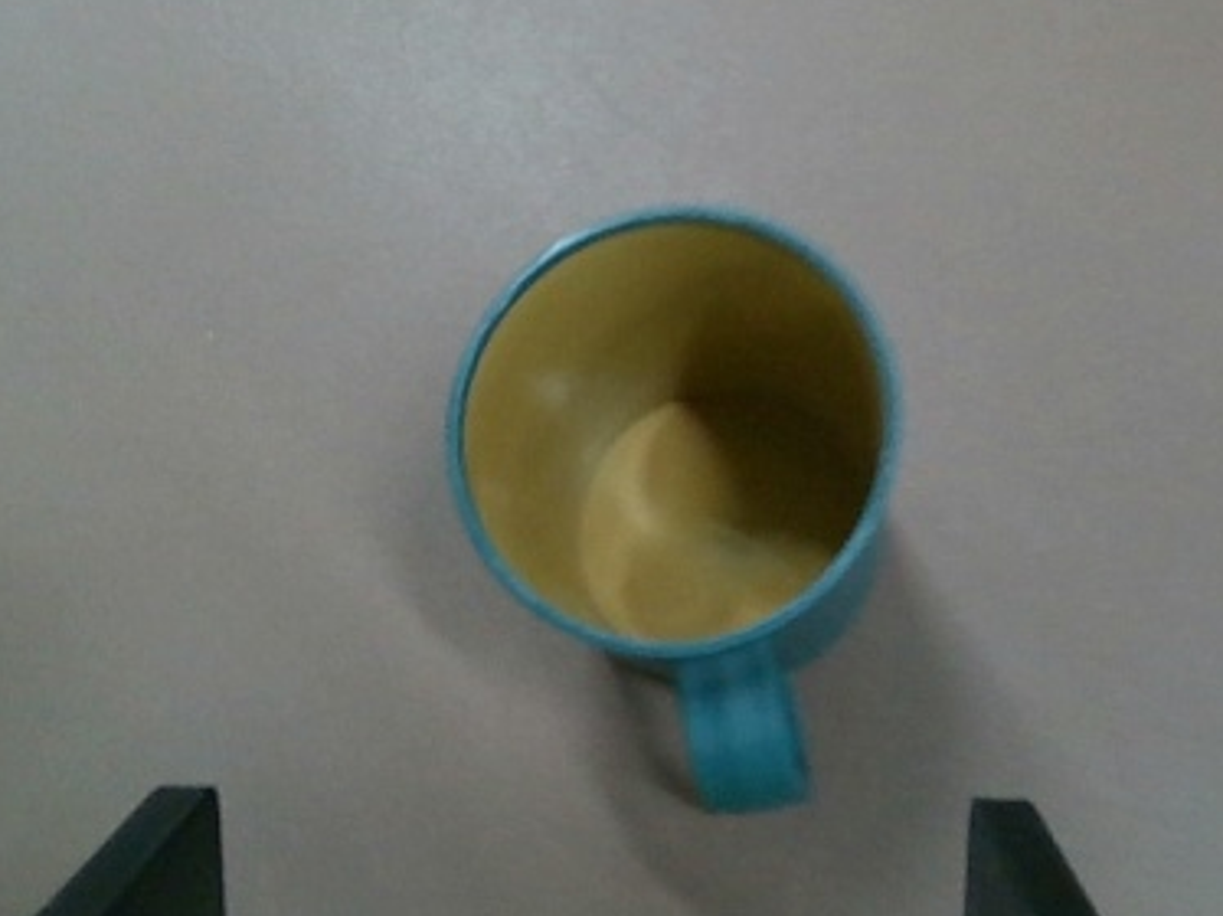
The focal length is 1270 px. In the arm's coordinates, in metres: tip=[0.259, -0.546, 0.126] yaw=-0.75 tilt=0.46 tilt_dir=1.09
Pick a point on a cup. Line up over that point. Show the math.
Cup: pixel (675, 466)
Spot straight below the gripper: (713, 858)
Error right in the image ≈ -0.006 m
Error up in the image ≈ 0.093 m
Image right, in the arm's axes = (cos(yaw), sin(yaw)) = (cos(-0.75), sin(-0.75)) = (0.732, -0.682)
Image up, in the arm's axes = (-sin(yaw), cos(yaw)) = (0.682, 0.732)
Move = error right · image right + error up · image up = -0.006 · (0.732, -0.682) + 0.093 · (0.682, 0.732) = (0.059, 0.072) m
Target = tip + move = (0.259, -0.546) + (0.059, 0.072) = (0.318, -0.474) m
Length of the move = √(0.059² + 0.072²) = 0.093 m
Lined up before the move (within 0.02 m)? 0.093 ≥ 0.02, so no
